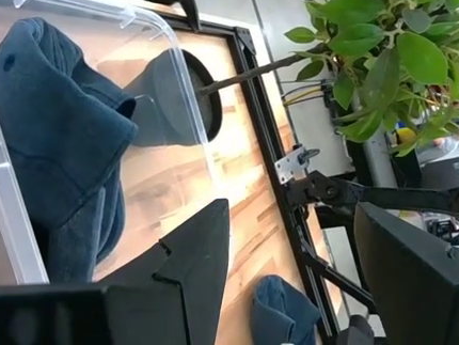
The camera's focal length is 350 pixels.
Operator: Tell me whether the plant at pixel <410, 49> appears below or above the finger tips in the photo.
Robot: above
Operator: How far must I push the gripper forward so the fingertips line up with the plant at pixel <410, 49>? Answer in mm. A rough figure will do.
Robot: 157
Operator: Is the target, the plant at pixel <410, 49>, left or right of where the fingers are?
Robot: right
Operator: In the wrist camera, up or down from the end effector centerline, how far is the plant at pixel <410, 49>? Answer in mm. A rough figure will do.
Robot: 43 up
